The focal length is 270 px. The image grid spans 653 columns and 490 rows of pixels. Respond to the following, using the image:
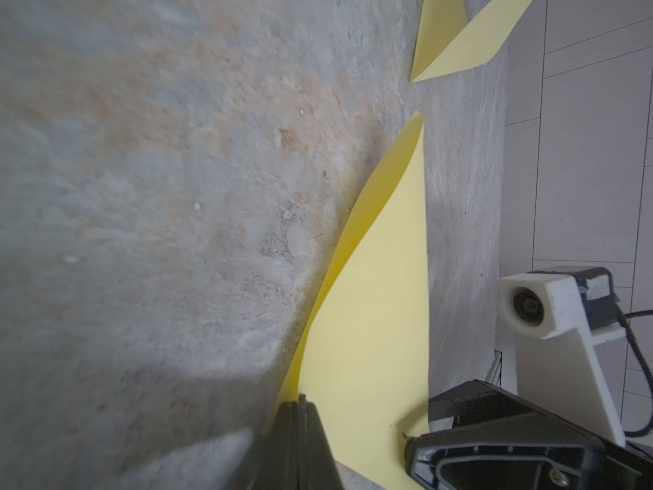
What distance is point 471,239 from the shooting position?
328 mm

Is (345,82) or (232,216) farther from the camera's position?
(345,82)

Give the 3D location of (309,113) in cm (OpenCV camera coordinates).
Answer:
(-0.7, -4.3, 9.8)

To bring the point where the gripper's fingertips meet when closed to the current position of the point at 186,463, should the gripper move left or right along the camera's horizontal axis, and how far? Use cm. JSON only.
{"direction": "left", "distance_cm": 2.6}

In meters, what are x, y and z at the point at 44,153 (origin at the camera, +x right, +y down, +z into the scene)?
(-0.050, -0.015, 0.044)

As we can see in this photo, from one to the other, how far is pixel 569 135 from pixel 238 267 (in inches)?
25.57

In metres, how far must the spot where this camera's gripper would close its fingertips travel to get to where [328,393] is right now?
0.015

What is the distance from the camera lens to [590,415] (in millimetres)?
146

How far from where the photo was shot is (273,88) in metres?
0.085

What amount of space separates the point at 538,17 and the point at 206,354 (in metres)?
0.721

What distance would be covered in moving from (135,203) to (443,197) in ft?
0.733

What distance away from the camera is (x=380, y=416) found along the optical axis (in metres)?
0.131

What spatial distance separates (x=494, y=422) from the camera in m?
0.140

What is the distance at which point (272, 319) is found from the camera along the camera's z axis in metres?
0.086

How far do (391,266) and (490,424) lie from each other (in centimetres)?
8.9

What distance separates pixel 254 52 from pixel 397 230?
0.089 m

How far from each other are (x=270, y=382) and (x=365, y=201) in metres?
0.078

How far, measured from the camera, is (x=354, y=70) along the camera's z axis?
122 mm

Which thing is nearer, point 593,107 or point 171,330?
point 171,330

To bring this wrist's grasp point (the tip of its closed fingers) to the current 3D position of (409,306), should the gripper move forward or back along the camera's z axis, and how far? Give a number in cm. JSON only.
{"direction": "forward", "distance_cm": 5.4}

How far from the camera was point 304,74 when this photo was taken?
96 millimetres

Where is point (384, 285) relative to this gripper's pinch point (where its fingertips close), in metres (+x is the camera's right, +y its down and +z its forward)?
(0.035, -0.036, 0.037)

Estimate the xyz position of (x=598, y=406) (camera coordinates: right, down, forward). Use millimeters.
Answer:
(132, 74, 144)

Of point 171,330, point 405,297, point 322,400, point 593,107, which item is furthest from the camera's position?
point 593,107

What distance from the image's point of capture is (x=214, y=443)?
0.230ft

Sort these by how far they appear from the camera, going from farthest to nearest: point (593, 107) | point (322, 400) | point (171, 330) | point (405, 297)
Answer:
1. point (593, 107)
2. point (405, 297)
3. point (322, 400)
4. point (171, 330)

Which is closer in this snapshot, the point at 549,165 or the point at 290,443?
the point at 290,443
